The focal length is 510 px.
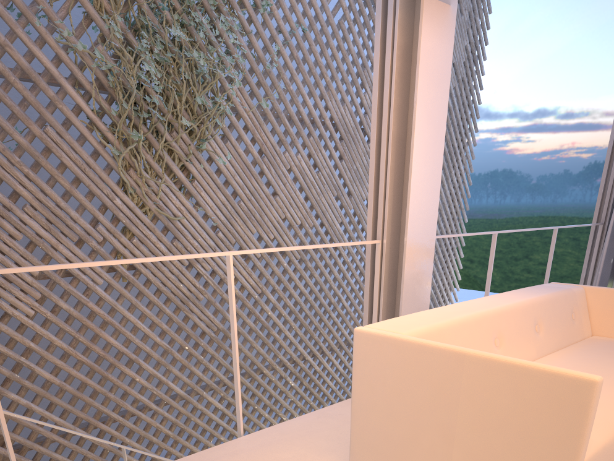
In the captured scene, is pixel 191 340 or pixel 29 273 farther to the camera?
pixel 191 340

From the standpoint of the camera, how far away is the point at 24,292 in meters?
2.32

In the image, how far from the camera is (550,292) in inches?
60.1

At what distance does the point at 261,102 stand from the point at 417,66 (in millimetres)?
1778

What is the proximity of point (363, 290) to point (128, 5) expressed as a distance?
2.35 m

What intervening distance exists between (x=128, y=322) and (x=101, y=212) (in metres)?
1.75

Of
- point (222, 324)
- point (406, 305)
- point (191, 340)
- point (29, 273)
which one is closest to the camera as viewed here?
point (406, 305)

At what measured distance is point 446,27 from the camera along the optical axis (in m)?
1.67

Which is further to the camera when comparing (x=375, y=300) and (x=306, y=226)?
(x=306, y=226)

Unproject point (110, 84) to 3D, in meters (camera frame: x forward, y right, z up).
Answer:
(2.63, -0.86, 0.59)

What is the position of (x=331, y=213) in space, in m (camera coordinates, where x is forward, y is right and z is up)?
(3.87, 0.17, 0.11)

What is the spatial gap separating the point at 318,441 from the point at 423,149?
2.89 feet

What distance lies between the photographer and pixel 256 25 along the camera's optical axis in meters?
3.34

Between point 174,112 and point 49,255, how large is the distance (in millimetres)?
980

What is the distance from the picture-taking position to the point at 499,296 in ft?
4.77

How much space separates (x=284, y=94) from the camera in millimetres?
3503

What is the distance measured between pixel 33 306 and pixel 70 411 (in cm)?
53

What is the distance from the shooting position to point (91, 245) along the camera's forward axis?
99.2 inches

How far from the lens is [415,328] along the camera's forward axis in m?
1.08

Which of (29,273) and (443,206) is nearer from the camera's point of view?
(29,273)

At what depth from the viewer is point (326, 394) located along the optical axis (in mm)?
3913

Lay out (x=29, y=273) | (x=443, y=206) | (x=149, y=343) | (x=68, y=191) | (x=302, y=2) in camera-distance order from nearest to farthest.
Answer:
(x=29, y=273) → (x=68, y=191) → (x=302, y=2) → (x=149, y=343) → (x=443, y=206)

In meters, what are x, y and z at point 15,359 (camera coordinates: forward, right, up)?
(2.20, -1.29, -0.53)
